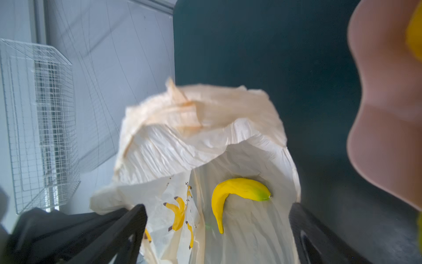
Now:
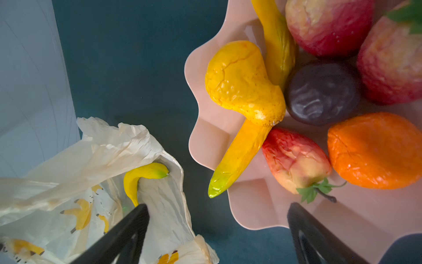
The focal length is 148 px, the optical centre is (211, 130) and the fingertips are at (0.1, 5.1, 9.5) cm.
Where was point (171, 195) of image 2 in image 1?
[269, 229]
